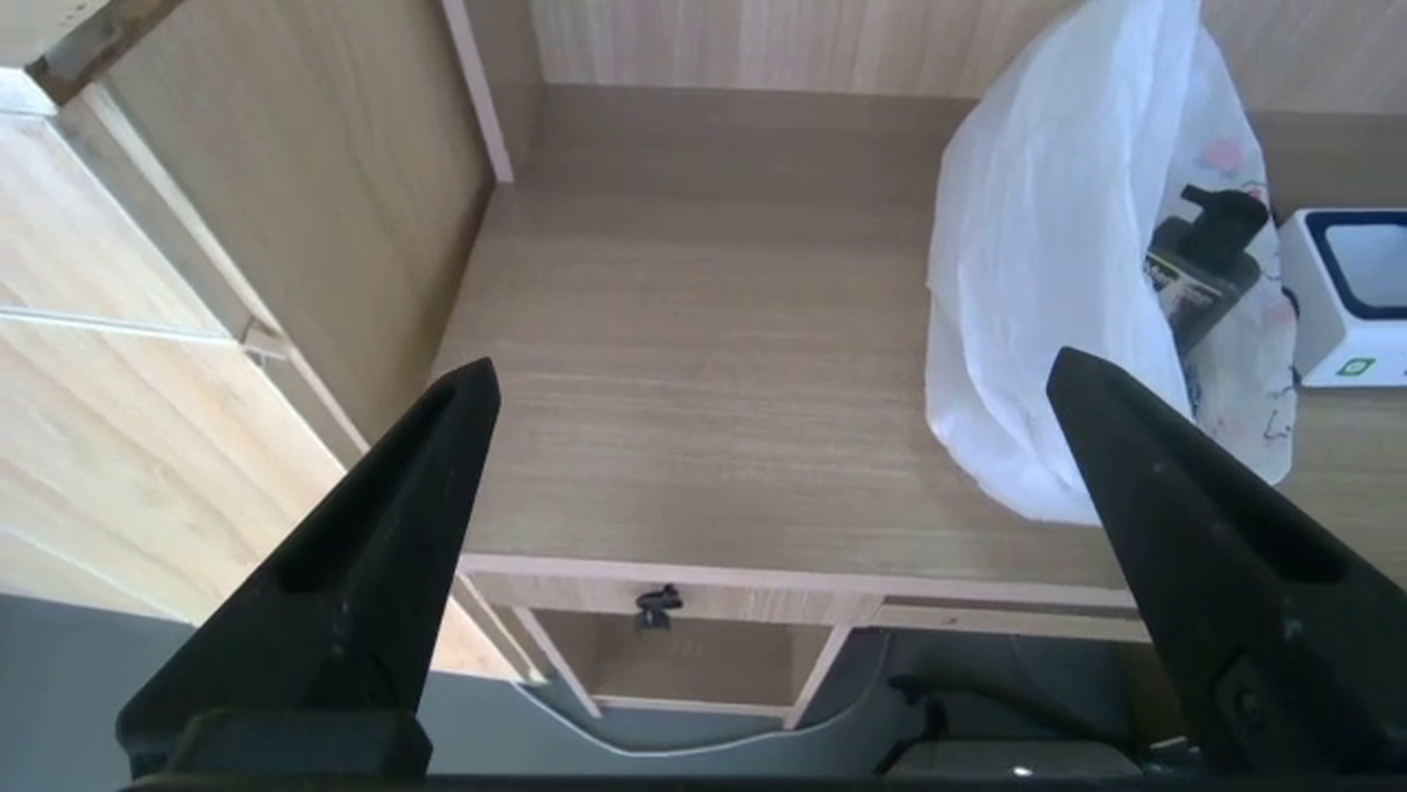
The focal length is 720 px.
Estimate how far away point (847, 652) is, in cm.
105.0
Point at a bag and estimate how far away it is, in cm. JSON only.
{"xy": [1102, 243], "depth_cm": 34.3}
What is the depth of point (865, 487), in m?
0.427
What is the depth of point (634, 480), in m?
0.427
